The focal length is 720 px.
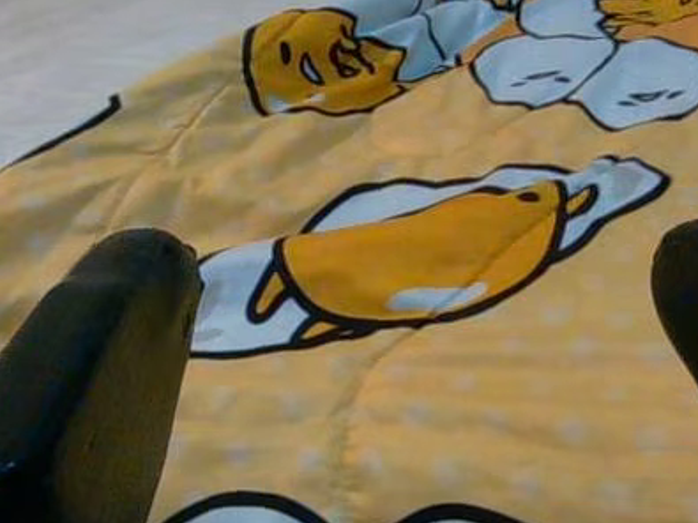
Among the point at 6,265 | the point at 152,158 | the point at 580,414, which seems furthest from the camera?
the point at 152,158

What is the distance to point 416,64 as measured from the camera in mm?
564

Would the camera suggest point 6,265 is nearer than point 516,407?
No

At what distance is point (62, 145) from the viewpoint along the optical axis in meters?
0.408

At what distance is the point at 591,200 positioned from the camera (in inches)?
14.56

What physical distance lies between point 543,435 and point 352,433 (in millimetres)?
76

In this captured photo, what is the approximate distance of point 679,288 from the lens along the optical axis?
0.096 m

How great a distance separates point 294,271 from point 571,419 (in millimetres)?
152

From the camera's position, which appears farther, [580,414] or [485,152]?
[485,152]

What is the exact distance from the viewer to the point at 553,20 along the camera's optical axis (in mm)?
612

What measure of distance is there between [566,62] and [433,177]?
0.182m

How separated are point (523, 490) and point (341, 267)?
0.141 m

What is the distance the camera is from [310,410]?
1.018 ft

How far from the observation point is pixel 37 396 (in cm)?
6.4

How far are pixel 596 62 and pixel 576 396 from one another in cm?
32.2

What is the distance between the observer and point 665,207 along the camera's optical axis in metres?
0.358

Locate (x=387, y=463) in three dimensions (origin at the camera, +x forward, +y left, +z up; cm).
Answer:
(28.7, -1.6, -7.9)

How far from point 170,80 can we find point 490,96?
0.719 feet

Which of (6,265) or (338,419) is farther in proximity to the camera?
(6,265)

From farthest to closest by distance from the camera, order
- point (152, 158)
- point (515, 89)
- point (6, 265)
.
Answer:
point (515, 89) → point (152, 158) → point (6, 265)

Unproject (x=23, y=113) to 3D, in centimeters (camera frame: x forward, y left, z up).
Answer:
(67.1, 30.2, 13.7)

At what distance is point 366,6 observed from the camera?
551 mm

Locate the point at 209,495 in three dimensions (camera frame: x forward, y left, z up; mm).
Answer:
(302, 57, -96)
